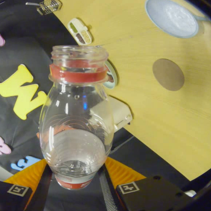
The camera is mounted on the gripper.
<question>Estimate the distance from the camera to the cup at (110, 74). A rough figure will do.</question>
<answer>about 48 cm</answer>
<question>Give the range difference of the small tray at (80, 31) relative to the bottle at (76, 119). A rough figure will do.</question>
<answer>about 31 cm</answer>
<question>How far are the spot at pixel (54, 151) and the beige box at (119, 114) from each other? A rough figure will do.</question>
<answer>about 52 cm</answer>
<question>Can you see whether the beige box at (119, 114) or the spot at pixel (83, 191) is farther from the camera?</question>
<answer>the spot at pixel (83, 191)</answer>
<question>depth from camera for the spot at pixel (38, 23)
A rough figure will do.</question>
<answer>about 49 cm</answer>
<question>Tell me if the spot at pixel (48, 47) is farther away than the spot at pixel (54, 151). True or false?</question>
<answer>true</answer>
